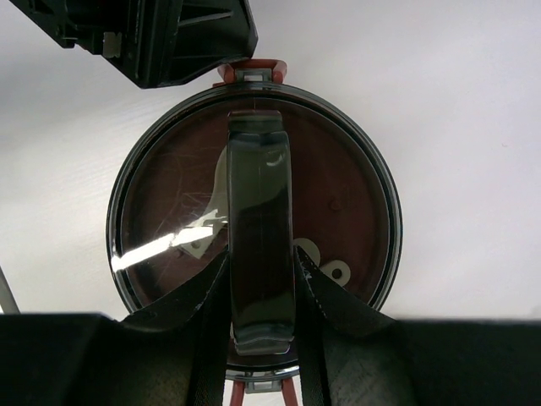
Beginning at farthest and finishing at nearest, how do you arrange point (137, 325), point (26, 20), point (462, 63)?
point (462, 63), point (26, 20), point (137, 325)

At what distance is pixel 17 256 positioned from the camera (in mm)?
318

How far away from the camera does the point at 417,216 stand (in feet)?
1.150

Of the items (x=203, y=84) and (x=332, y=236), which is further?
(x=203, y=84)

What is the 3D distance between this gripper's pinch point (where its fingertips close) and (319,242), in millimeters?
33

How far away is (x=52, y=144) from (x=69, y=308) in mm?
161

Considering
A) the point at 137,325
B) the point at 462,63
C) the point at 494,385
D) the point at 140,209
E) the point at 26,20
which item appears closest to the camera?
the point at 494,385

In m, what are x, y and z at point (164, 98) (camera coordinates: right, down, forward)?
(-0.105, -0.106, 0.325)

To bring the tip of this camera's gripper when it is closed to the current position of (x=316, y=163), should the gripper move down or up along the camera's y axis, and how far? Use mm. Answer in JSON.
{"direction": "up", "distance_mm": 41}

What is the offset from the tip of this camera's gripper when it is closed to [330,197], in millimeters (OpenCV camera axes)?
(34, -24, 16)

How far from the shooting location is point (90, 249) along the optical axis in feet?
1.061

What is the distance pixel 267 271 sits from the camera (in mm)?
112

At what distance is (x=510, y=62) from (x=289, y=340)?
0.403 metres

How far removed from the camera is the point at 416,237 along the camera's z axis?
35.1 cm

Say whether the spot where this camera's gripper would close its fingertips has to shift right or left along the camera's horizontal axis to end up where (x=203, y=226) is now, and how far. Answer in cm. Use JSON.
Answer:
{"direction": "left", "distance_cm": 2.9}

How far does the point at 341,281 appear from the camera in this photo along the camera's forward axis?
168 mm

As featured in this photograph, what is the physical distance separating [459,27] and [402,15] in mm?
64

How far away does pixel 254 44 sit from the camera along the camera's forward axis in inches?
6.64

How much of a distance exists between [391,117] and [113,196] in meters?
0.290

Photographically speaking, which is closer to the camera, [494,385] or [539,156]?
[494,385]

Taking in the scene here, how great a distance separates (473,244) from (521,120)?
145 millimetres

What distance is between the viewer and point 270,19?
33.2 cm

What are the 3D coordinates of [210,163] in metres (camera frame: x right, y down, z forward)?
(-0.029, -0.020, 0.160)

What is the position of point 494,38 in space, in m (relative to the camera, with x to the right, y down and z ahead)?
(0.241, -0.181, 0.353)

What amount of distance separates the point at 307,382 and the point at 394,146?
30.7 centimetres

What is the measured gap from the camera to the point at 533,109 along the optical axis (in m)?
0.359

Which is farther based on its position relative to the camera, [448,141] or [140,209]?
[448,141]
